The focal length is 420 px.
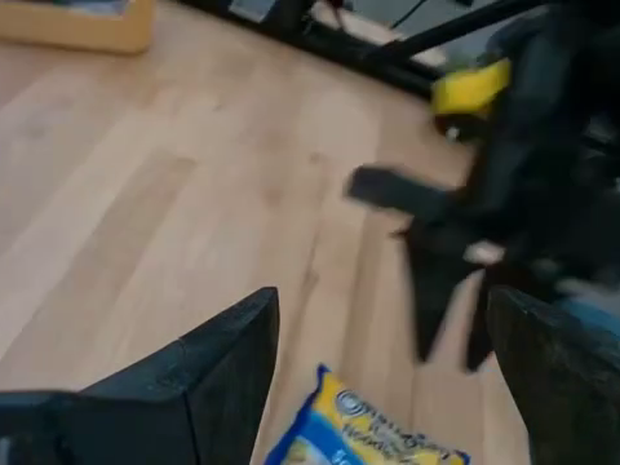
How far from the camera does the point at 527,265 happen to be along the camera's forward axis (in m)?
0.229

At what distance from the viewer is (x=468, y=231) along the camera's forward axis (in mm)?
210

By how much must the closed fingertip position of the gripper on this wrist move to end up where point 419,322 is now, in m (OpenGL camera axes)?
(0.044, -0.032, -0.129)

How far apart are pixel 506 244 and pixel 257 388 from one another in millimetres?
185

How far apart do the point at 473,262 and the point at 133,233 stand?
29.7cm

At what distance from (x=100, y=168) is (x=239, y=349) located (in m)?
0.393

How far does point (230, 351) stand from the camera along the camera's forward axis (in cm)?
7.5

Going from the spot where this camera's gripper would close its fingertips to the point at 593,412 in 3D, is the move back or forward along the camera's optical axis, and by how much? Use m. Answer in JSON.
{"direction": "back", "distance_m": 0.045}

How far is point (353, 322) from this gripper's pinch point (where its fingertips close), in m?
0.282

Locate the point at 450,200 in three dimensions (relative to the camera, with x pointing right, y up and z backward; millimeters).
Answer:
(67, 15, -196)

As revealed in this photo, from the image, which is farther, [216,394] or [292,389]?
[292,389]

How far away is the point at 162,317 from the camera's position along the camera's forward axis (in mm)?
345

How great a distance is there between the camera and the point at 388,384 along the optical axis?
1.162 ft

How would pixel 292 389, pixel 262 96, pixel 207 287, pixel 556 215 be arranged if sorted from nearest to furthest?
pixel 556 215 < pixel 292 389 < pixel 207 287 < pixel 262 96

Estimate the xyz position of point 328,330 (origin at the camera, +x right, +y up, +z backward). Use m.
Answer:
(0.017, -0.087, -0.371)

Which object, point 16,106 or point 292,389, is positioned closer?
point 292,389

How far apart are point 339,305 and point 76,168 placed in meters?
0.276

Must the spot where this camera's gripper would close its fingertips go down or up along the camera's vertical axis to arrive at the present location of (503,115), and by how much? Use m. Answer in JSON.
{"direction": "up", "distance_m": 0.083}

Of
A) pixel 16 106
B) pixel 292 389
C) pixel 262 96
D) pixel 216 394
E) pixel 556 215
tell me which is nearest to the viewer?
pixel 216 394

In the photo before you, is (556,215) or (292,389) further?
(292,389)

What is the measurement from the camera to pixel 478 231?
21.7 centimetres

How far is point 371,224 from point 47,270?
0.984 feet

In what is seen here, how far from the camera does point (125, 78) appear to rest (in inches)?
19.60

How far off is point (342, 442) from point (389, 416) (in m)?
0.074

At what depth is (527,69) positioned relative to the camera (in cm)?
21.0

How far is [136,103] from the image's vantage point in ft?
1.565

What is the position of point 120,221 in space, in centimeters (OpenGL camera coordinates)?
(-16.7, 1.0, -38.7)
